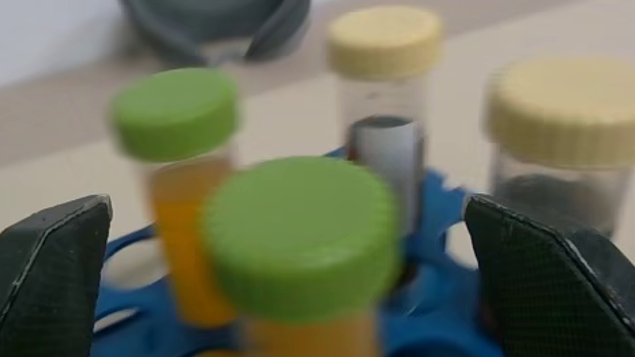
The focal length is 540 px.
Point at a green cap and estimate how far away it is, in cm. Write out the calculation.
Location: (300, 232)
Endpoints: (209, 252), (398, 225)
Size in pixels = √((398 - 209)² + (252 - 225)²) = 191 px
Actual size ≈ 3.3 cm
Distance = focal length · actual size / size in pixels = 540 · 3.3 / 191 = 9.3 cm
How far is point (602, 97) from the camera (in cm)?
10.8
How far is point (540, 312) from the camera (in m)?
0.076
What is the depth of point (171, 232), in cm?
16.7
